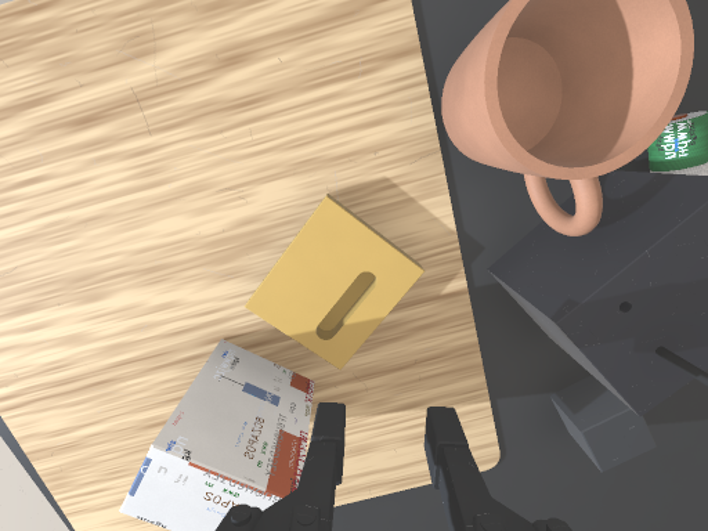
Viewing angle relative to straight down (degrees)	16
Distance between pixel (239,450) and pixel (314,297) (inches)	3.4
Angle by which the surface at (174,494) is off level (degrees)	0
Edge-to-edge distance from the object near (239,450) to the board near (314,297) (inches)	0.9
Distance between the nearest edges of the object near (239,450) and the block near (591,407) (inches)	6.4
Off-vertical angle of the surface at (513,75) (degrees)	90
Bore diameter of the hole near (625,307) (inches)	0.2
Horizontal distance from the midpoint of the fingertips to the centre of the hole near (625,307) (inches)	4.3
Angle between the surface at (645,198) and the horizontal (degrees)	90
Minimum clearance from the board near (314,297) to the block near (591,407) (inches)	5.3
